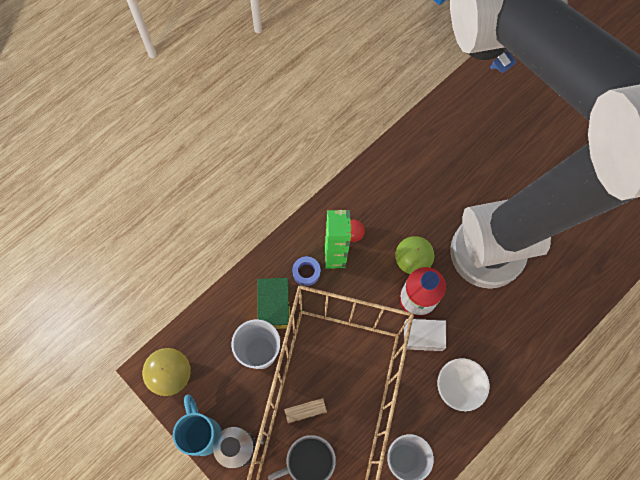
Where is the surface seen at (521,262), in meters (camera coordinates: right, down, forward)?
(0.377, 0.042, 1.279)

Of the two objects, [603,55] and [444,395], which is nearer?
[603,55]

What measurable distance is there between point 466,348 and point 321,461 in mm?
333

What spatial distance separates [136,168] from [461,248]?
4.353 ft

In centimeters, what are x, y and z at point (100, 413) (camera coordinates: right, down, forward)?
(-64.5, 51.0, 201.3)

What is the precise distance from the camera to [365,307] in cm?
128.4

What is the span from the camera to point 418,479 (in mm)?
1108

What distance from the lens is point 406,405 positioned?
123.0cm

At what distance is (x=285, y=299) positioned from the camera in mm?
1246

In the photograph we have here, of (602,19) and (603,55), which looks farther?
(602,19)

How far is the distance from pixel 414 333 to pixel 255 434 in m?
0.334

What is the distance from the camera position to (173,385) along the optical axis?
3.849 ft

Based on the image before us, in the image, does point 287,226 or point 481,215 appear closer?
point 481,215

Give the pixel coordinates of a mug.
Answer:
(308,460)

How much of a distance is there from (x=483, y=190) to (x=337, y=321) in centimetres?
39.5

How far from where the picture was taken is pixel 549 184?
0.883m

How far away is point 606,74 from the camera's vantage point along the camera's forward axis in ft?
2.308

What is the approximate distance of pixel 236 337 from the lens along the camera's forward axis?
1166mm
